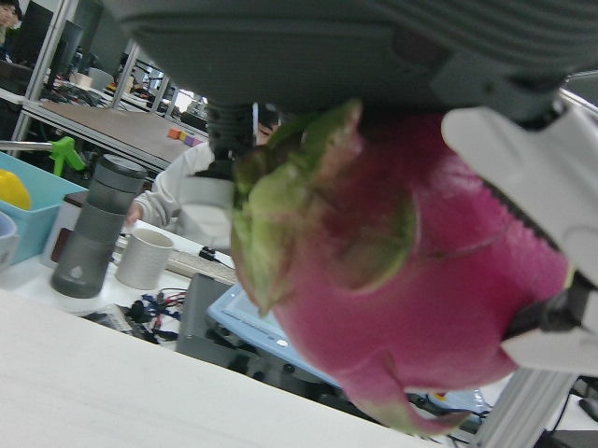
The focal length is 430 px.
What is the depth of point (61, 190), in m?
0.874
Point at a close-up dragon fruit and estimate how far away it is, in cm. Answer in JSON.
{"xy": [395, 273], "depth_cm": 9.9}
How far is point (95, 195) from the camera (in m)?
0.667
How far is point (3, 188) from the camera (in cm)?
75.9
